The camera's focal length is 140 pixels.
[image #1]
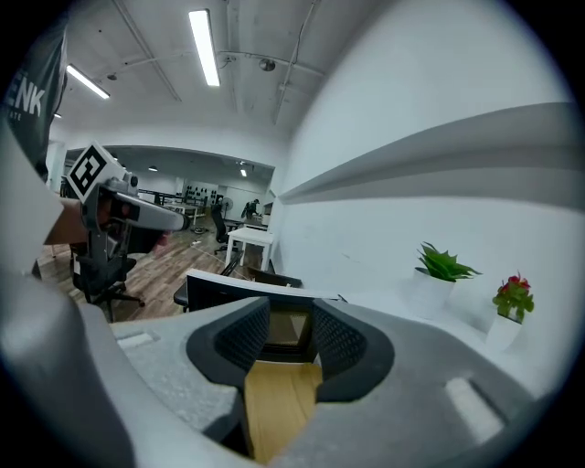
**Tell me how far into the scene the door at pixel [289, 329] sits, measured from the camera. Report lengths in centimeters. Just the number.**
31.3

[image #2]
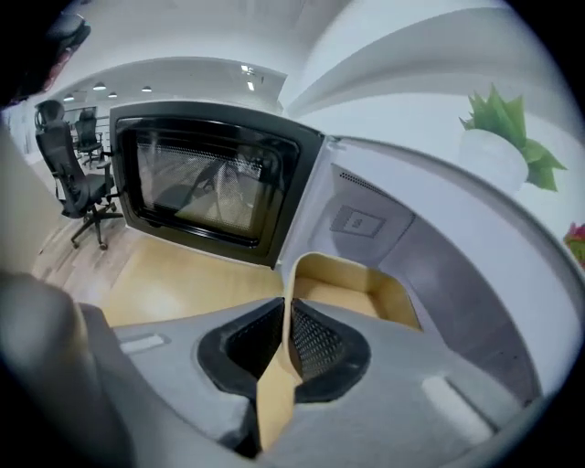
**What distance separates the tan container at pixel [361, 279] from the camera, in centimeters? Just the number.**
15.7

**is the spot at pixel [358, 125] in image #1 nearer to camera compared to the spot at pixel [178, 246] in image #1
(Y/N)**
Y

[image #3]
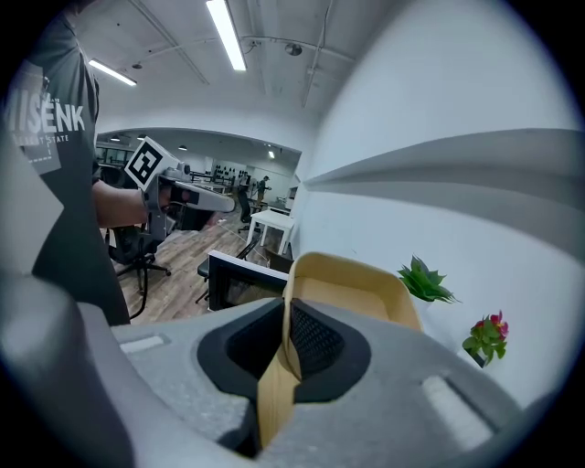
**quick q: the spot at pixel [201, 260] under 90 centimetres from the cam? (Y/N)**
N

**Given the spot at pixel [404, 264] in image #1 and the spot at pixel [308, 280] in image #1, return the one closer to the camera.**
spot at pixel [404, 264] in image #1

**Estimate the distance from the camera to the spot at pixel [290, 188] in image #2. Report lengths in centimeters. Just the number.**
18.4

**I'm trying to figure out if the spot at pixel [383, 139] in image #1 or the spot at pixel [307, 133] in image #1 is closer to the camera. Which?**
spot at pixel [383, 139] in image #1

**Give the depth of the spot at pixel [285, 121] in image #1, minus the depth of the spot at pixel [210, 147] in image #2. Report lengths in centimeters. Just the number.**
231.1

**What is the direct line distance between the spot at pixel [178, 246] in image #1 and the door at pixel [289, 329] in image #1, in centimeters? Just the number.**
335.5

